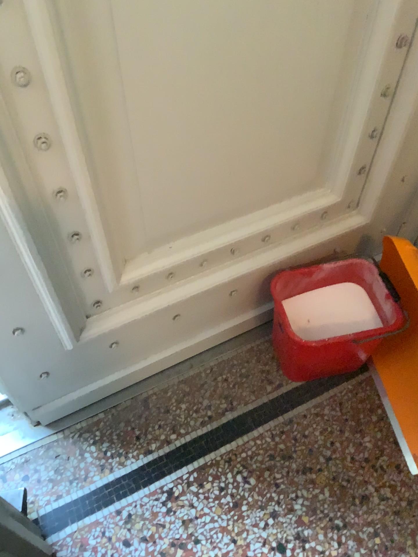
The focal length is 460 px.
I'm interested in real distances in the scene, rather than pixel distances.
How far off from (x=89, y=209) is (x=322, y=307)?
74 centimetres

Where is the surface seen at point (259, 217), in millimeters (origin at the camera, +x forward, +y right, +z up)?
(1096, 121, 131)

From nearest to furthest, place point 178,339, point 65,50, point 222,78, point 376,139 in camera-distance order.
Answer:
point 65,50 < point 222,78 < point 376,139 < point 178,339

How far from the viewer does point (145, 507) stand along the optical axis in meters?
1.12

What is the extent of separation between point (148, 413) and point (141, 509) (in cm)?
24

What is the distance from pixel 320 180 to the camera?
1.13 meters

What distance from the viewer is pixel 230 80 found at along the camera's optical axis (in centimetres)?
80

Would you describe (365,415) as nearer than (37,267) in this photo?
No

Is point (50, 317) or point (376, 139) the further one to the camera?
point (376, 139)

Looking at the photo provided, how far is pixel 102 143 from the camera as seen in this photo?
2.54ft

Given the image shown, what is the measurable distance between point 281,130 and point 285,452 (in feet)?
2.62

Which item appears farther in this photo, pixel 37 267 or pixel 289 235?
pixel 289 235

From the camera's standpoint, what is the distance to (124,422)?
126 cm

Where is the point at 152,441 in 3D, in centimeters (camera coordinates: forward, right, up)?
(122, -15, -45)

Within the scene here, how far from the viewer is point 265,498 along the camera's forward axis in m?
1.13

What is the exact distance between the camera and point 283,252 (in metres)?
1.22

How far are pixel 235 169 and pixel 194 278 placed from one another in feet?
0.98

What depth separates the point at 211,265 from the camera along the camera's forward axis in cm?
115

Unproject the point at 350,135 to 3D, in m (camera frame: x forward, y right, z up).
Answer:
(1.03, 0.32, 0.31)

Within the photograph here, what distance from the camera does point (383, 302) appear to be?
1198 millimetres

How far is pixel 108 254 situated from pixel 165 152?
24 centimetres

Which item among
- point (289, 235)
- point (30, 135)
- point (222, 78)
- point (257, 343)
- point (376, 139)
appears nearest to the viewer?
point (30, 135)

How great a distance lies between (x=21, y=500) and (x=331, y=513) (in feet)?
2.45
